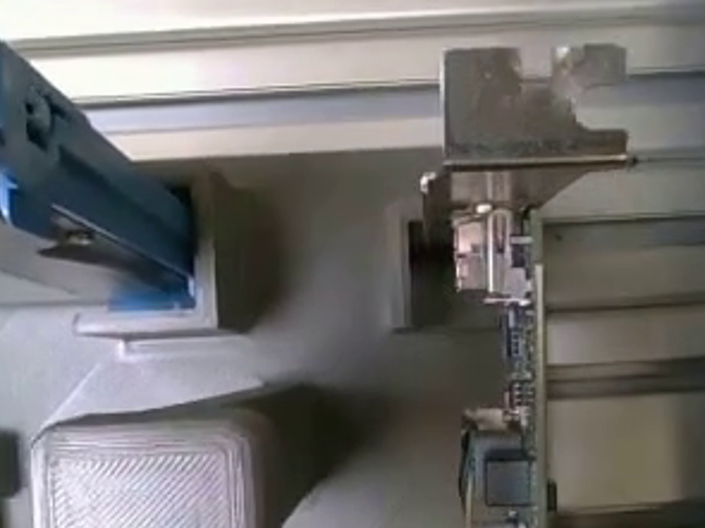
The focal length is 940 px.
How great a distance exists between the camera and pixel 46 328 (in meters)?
0.26

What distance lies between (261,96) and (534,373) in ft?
0.51

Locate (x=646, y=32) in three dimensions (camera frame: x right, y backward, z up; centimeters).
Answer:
(8.2, -26.3, 6.4)

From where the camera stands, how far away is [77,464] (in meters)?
0.12

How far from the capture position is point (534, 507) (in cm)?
13.6

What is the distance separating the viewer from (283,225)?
0.26m

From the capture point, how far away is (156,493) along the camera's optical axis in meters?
0.11

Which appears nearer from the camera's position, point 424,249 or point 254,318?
point 424,249

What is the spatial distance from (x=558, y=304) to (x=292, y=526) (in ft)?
0.31

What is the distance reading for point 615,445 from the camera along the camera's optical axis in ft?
0.83

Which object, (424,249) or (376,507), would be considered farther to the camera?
(376,507)

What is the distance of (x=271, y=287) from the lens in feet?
0.85

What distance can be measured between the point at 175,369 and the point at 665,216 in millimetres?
141

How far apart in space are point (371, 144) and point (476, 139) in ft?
0.45

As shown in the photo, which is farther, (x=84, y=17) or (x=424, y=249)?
(x=84, y=17)

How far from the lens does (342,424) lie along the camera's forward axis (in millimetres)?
254

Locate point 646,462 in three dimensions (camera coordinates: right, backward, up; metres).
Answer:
(0.082, -0.251, -0.055)

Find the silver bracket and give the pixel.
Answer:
(529, 113)
